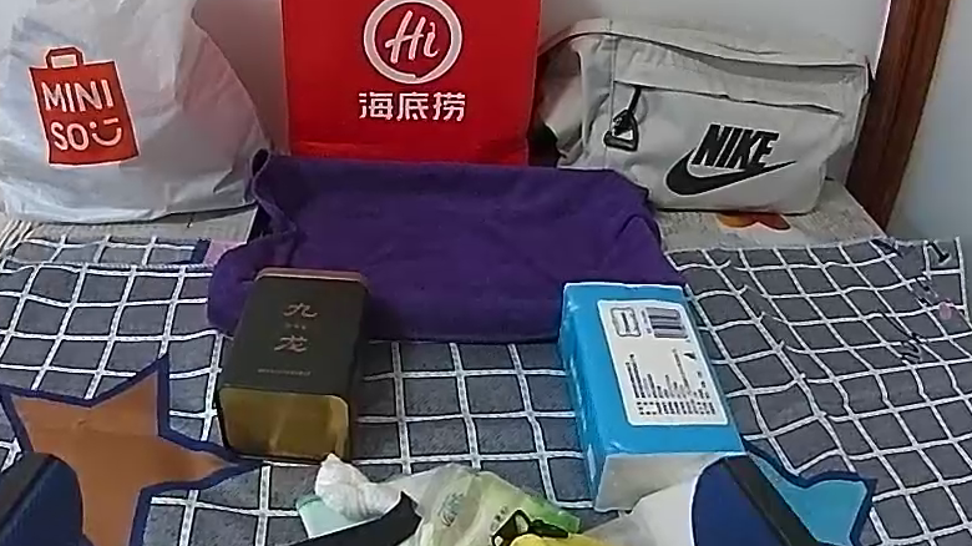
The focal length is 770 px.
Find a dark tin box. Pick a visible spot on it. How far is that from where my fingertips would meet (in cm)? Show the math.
Where the fingertips would meet: pixel (386, 447), depth ≈ 13.1 cm
Dark tin box: pixel (292, 367), depth ≈ 44.3 cm
Ahead = object depth - fingertip depth = 44.3 - 13.1 = 31.2 cm
Right of the fingertips ≈ -5.6 cm
Down from the fingertips ≈ 3.5 cm
Straight-line distance = √(ahead² + right² + down²) = √(31.2² + (-5.6)² + 3.5²) = 31.9 cm
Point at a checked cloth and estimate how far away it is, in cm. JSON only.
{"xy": [875, 379], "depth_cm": 51.7}
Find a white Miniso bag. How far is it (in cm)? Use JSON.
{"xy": [90, 55], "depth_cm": 56.0}
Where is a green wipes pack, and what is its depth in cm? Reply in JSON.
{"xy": [476, 500], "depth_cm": 36.9}
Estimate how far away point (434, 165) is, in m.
0.72
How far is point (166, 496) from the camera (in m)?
0.43
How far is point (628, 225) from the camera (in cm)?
65.2
